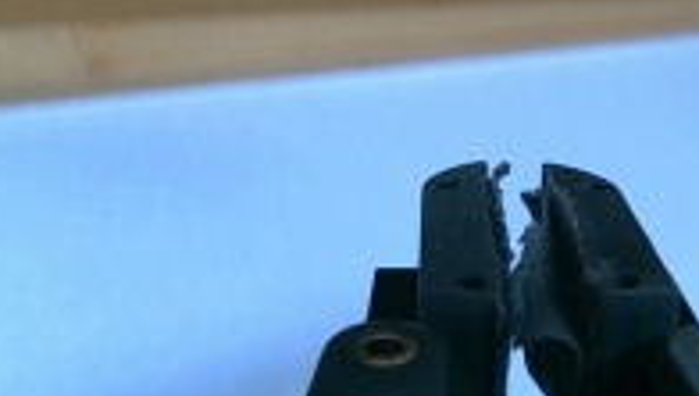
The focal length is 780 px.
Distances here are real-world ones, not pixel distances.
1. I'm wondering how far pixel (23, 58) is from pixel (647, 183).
about 20.4 centimeters
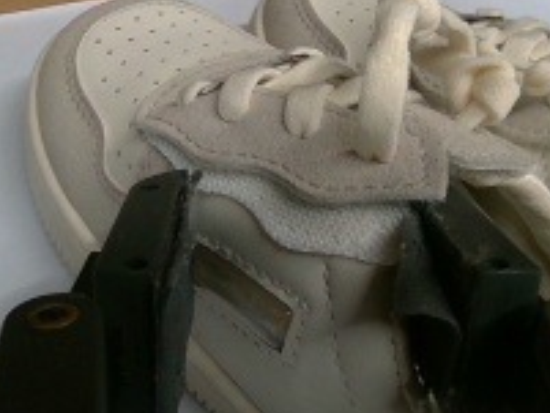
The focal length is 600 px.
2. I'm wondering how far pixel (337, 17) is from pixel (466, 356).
about 12.3 centimeters
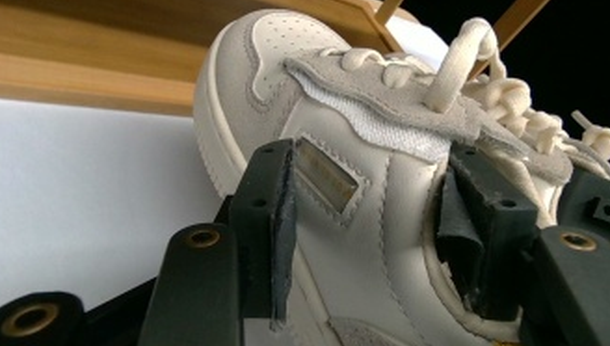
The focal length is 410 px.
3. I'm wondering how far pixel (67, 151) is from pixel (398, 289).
about 16.7 centimeters
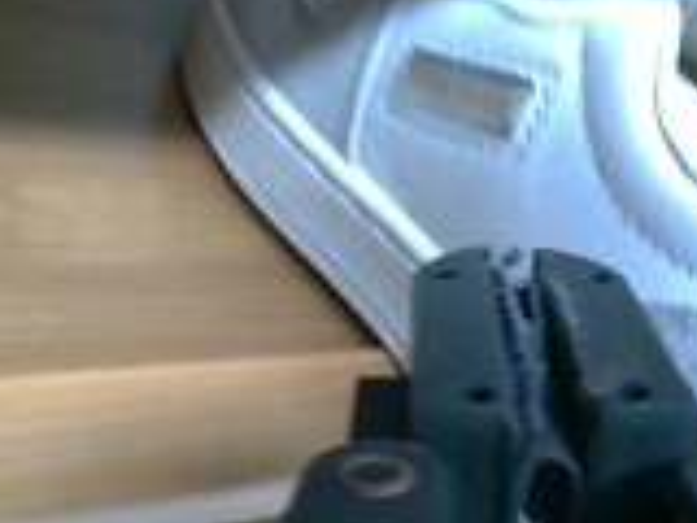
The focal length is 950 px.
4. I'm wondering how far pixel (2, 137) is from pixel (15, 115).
about 0.7 centimeters
